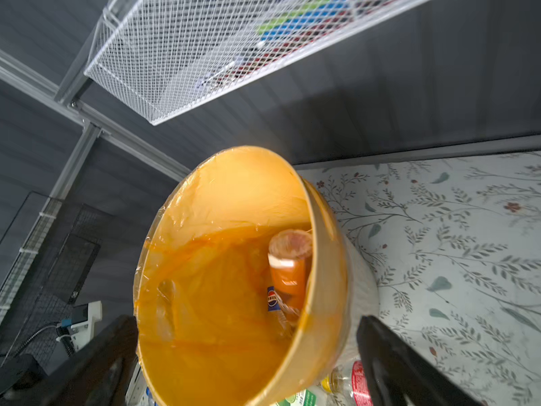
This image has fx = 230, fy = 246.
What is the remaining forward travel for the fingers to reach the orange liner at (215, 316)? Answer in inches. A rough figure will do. 7
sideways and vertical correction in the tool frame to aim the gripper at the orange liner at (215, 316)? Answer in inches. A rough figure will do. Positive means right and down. [-2, 9]
